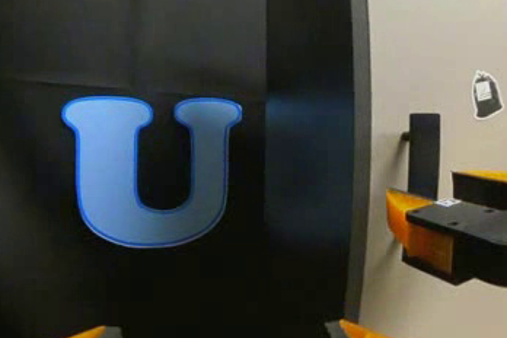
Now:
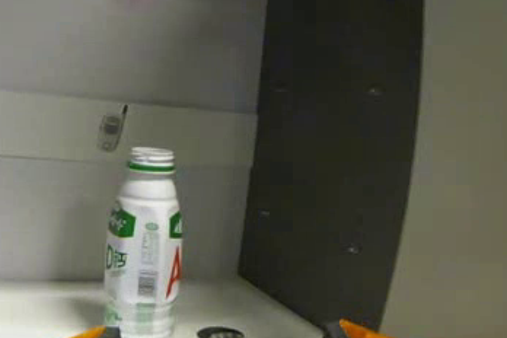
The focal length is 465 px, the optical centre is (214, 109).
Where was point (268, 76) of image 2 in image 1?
hidden
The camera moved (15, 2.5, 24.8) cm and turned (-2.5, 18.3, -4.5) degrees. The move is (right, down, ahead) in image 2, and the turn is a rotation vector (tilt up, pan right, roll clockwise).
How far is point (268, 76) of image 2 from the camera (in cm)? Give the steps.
Match in image 1: hidden, so can't triangulate
Depth by eye ≈ 56.7 cm
